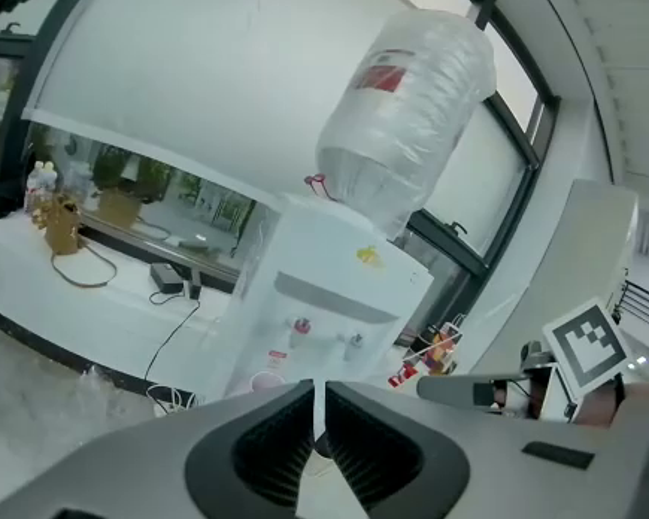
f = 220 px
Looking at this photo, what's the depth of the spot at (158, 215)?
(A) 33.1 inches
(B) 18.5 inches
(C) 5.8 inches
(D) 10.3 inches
(A) 33.1 inches
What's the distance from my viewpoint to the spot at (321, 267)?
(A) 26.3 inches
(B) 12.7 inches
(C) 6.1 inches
(B) 12.7 inches
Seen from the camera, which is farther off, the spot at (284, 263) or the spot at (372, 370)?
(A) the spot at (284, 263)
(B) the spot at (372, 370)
(B) the spot at (372, 370)
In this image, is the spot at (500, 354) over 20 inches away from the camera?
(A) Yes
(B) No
(A) Yes
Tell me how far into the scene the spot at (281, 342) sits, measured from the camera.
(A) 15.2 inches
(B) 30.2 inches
(A) 15.2 inches
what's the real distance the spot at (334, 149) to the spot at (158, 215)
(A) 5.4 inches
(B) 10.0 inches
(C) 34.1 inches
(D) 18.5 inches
(C) 34.1 inches
